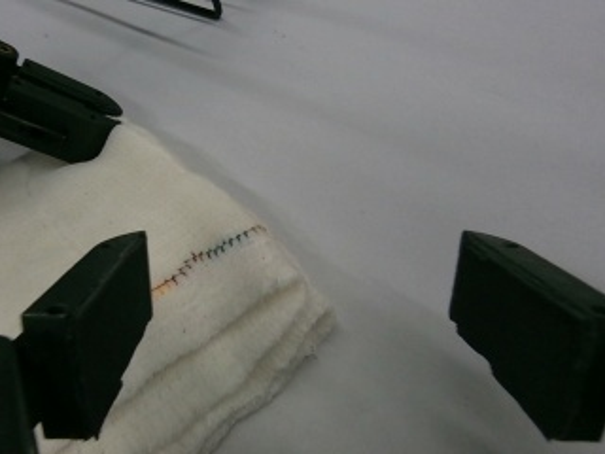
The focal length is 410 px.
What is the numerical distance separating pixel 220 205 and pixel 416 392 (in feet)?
0.262

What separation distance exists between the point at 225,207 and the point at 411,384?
76mm

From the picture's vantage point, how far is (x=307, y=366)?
122 millimetres

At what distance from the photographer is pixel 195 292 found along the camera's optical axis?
0.118m

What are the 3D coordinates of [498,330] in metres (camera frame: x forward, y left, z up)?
(0.082, -0.037, -0.020)

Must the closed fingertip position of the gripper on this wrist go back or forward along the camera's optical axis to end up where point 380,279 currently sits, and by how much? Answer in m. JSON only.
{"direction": "forward", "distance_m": 0.022}

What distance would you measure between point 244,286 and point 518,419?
79 millimetres

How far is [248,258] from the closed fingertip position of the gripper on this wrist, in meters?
0.017

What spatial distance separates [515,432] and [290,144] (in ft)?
0.396

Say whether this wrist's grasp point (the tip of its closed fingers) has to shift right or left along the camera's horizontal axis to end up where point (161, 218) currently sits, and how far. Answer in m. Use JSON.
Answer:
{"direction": "left", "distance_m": 0.045}

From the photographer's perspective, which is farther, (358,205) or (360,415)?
(358,205)

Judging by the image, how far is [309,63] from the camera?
19.7 centimetres

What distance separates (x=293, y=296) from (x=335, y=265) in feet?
0.092

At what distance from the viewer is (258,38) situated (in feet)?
0.699

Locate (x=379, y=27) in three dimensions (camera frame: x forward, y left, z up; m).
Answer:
(0.207, -0.037, 0.099)

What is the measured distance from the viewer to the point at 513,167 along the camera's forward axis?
154 mm

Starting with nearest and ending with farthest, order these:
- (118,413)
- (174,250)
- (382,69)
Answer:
(118,413)
(174,250)
(382,69)

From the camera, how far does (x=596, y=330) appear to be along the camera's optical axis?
6.3 centimetres

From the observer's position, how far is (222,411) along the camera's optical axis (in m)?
0.108

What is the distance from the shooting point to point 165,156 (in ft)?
0.483

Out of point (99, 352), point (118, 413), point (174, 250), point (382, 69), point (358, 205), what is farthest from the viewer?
point (382, 69)

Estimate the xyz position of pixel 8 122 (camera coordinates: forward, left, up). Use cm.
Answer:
(13.7, 10.6, 3.8)

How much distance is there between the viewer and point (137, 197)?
139 mm

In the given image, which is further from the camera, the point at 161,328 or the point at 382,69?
the point at 382,69

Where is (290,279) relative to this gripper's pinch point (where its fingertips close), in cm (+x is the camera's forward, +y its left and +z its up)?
(0.4, 0.2, -0.8)

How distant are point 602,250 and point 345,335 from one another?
8.3cm
